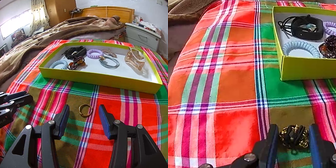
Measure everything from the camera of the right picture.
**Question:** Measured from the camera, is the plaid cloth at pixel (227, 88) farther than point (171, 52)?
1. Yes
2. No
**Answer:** 2

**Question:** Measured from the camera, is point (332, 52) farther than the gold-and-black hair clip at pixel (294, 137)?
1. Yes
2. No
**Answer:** 1

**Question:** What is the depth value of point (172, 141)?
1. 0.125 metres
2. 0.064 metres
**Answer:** 1

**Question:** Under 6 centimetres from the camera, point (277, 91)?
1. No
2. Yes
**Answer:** 1

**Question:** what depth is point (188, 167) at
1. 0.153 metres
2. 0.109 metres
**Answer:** 2

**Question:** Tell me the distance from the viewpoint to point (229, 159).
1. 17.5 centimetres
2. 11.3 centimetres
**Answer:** 2

